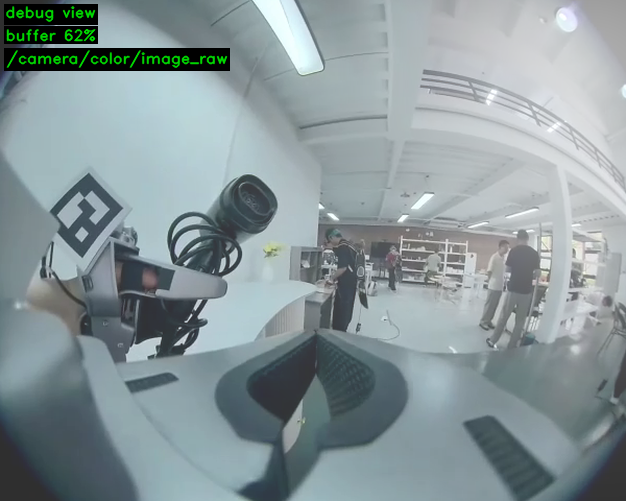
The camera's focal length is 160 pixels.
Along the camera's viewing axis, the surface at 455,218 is three hundred ninety-one centimetres out.
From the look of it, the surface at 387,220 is four hundred twenty-seven centimetres from the camera.
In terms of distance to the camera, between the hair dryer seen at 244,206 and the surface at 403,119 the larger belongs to the surface at 403,119.
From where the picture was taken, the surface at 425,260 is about four hundred fourteen centimetres away.
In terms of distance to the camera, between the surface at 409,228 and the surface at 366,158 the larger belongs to the surface at 409,228.
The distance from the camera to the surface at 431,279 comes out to four hundred six centimetres.
